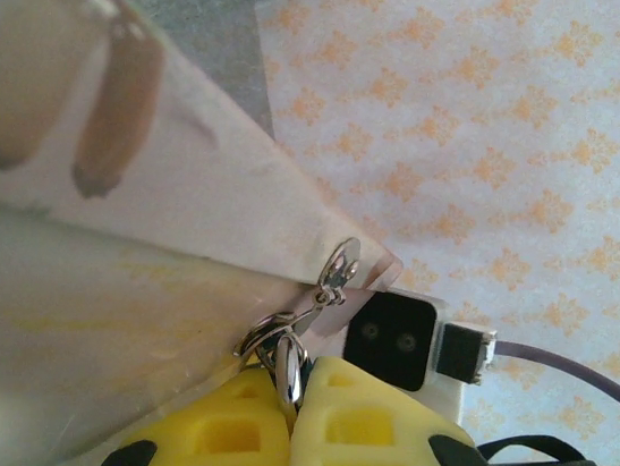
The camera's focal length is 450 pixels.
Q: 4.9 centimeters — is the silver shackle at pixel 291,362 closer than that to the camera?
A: nope
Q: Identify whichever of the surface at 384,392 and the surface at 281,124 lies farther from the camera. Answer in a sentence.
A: The surface at 281,124, it's more distant.
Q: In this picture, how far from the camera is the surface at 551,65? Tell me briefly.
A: Close to 60.1 centimeters.
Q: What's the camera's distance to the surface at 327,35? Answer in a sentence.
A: It's about 67.3 centimeters away.
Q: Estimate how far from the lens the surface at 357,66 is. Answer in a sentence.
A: It's 66.6 centimeters away.
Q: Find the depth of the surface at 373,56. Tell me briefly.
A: Close to 65.9 centimeters.
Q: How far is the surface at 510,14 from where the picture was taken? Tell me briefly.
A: 60.7 centimeters or so.
